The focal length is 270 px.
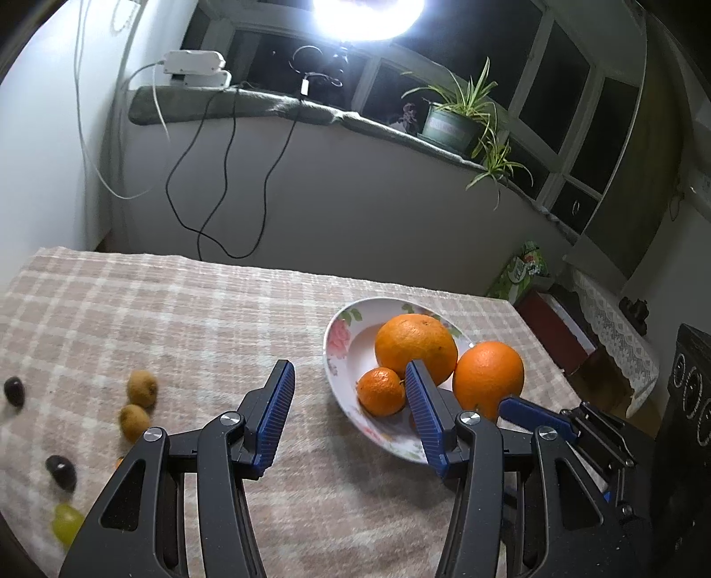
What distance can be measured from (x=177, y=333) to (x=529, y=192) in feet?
7.249

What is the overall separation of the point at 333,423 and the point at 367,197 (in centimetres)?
50.4

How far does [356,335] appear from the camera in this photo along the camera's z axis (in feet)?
0.831

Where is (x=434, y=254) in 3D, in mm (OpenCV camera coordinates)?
(240, -117, 748)

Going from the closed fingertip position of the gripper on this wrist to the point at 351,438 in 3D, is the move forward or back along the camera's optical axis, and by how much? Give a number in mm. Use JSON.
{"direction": "forward", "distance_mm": 62}

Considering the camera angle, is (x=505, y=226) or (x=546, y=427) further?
(x=505, y=226)

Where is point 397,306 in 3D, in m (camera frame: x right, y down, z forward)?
(0.051, 0.012, 0.293)

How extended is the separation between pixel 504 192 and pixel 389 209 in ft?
1.207

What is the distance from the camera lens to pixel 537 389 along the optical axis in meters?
0.307

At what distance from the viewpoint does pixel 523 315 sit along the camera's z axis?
832 mm

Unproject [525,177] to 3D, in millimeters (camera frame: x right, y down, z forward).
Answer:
(1250, -845, 1523)

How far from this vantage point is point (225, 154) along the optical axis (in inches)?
16.63

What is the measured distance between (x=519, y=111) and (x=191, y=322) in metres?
1.899

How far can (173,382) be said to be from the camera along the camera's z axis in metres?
0.172

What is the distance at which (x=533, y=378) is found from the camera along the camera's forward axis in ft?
1.065

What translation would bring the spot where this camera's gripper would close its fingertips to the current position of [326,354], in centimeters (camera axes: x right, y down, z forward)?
(-1.8, 1.0, 7.5)

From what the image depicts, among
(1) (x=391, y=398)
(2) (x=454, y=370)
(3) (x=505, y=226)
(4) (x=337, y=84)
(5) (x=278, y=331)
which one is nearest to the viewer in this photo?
(1) (x=391, y=398)

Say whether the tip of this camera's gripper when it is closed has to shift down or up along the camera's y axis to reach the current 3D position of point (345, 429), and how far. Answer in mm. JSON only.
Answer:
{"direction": "down", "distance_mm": 70}

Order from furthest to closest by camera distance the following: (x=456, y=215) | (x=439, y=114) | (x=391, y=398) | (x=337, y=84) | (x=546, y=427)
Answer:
(x=456, y=215), (x=439, y=114), (x=337, y=84), (x=391, y=398), (x=546, y=427)

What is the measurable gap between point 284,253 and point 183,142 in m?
0.348

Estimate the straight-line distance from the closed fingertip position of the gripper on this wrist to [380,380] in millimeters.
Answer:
69

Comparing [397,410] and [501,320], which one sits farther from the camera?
[501,320]

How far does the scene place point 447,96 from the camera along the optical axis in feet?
1.750

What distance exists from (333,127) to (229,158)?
211 millimetres

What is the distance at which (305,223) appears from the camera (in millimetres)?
591

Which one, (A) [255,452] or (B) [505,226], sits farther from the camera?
(B) [505,226]

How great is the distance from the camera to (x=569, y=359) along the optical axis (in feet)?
2.195
